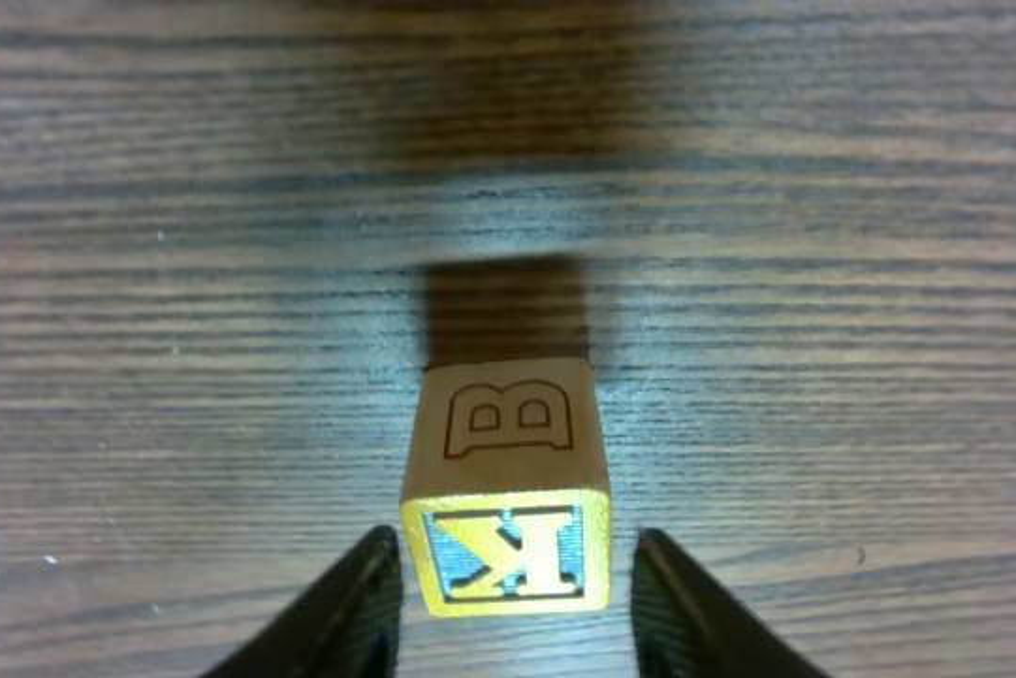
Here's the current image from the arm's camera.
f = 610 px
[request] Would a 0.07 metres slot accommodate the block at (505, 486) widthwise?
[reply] Yep
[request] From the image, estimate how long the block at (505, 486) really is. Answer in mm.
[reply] 40 millimetres
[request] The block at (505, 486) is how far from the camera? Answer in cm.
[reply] 8.5 centimetres
